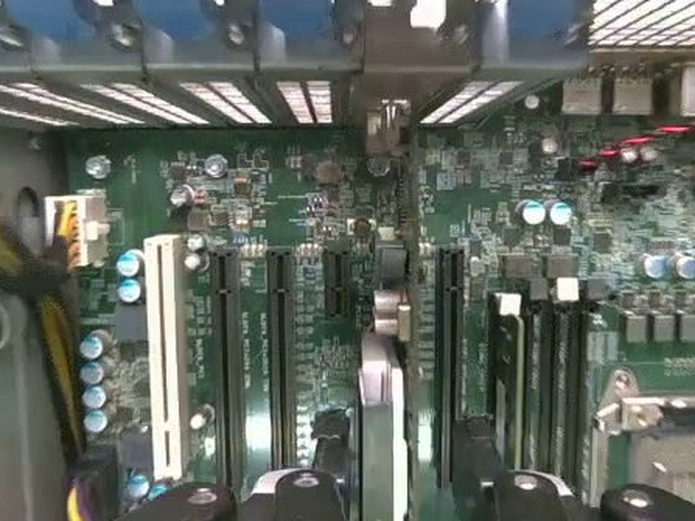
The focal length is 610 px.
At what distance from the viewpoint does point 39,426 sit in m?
0.213

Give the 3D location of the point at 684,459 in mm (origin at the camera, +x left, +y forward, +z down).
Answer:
(-131, 234, 77)

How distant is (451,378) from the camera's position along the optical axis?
0.228m

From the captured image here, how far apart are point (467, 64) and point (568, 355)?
0.488 ft

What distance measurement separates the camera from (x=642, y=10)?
5.39 inches

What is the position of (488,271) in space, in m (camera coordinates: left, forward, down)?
(-0.052, 0.226, 0.004)

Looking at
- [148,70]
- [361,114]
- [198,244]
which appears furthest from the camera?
[198,244]

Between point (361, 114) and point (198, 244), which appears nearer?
point (361, 114)

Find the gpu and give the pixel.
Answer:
(381,442)

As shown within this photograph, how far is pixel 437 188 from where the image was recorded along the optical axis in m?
0.222

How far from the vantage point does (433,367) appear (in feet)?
0.749

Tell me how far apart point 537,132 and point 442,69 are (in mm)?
118

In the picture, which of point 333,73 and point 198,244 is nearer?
point 333,73

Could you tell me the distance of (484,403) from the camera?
231 mm

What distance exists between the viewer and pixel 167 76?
0.119 m

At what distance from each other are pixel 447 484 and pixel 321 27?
0.185 meters

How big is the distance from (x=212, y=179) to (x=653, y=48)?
15.1cm

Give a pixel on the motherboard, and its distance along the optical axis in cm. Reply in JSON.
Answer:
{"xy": [613, 224], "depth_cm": 22.4}

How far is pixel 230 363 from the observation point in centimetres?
22.7
